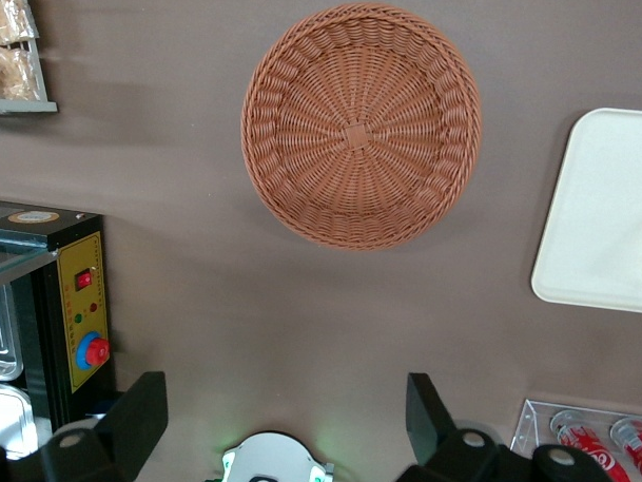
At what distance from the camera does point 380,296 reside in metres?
0.619

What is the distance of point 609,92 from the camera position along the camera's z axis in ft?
1.656

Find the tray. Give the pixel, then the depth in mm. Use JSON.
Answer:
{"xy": [603, 216], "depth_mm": 549}

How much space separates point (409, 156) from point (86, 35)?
0.462 m

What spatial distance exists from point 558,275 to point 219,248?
496 mm

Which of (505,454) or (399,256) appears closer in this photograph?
(505,454)

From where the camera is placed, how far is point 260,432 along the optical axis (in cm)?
71.0

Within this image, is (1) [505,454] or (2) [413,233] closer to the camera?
(1) [505,454]

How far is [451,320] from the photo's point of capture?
61.9 centimetres

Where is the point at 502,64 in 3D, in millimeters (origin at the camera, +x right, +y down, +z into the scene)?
(225, -218, 508)

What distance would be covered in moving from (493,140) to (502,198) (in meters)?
0.079

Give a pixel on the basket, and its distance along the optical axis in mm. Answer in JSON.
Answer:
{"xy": [360, 124], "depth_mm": 540}

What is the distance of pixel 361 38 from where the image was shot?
49.9cm

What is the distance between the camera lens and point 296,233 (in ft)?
1.979

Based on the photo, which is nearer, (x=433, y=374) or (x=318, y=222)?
(x=318, y=222)

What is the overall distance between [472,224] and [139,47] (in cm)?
51.2

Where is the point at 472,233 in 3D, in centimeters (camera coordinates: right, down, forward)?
(21.4, -1.0, 57.5)

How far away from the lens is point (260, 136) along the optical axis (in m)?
0.534

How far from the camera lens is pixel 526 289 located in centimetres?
59.1
